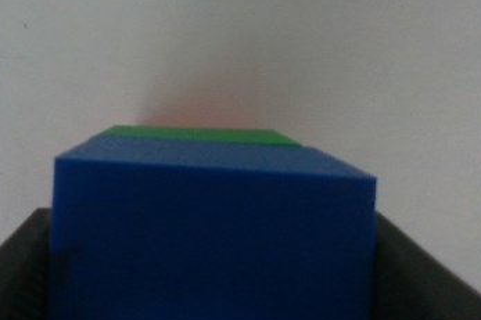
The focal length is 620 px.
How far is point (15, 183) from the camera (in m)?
0.238
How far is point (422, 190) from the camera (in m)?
0.235
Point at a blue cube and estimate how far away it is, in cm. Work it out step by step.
Position in the image: (214, 236)
Opposite edges: (52, 236), (373, 245)
Span in the image = sqrt((373 - 52)**2 + (245 - 236)**2) = 321 px
Actual span ~ 5.2 cm
Distance from the camera = focal length * actual span / span in the image = 620 * 5.2 / 321 = 10.0 cm
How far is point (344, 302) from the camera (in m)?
0.101
